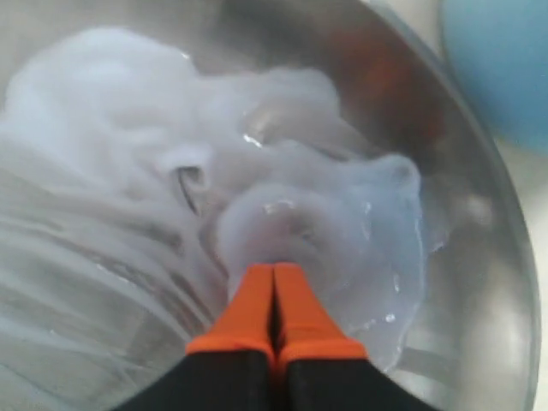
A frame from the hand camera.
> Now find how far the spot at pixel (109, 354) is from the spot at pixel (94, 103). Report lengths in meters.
Approximately 0.071 meters.
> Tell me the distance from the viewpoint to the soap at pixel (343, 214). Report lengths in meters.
Its depth is about 0.122 meters.
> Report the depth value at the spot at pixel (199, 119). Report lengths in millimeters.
That's 110 millimeters.
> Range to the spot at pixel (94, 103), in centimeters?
The depth is 10.6 centimeters.
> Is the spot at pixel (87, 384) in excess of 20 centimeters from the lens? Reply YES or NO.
NO
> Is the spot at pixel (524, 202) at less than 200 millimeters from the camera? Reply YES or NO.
YES
